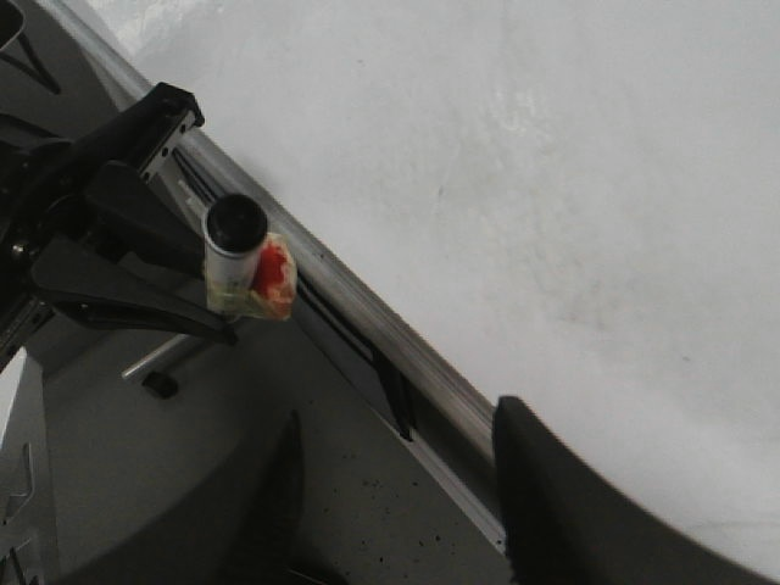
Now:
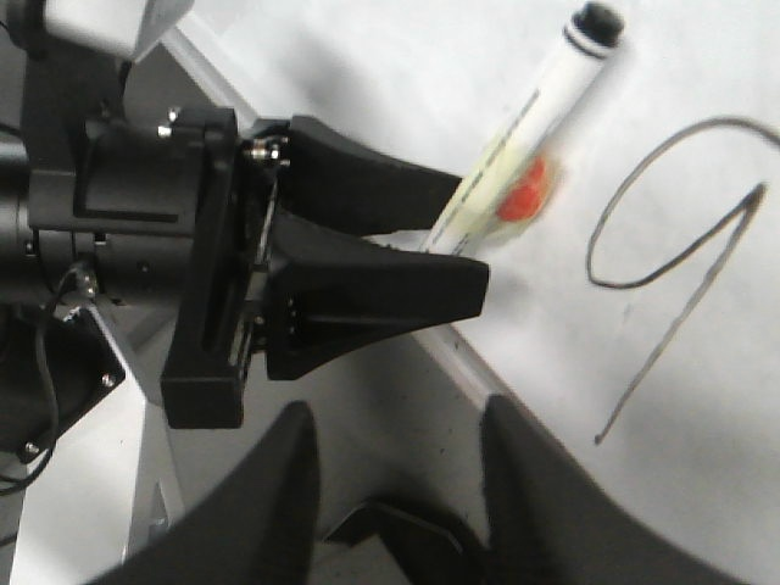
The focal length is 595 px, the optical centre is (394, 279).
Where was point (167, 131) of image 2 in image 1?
moved
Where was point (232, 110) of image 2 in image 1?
moved
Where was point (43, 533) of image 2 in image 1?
out of view
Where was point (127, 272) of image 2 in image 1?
moved
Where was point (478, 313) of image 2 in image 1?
moved
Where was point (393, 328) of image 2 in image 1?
moved
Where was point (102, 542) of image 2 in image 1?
out of view
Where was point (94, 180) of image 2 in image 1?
moved
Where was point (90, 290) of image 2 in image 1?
moved
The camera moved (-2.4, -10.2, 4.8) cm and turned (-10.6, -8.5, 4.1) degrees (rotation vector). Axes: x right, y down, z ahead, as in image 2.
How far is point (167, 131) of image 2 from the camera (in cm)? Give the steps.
In image 1: it moved, so can't triangulate
Estimated depth ≈ 18.9 cm
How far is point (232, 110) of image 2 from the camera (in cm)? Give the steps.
In image 1: it moved, so can't triangulate
Estimated depth ≈ 19.6 cm
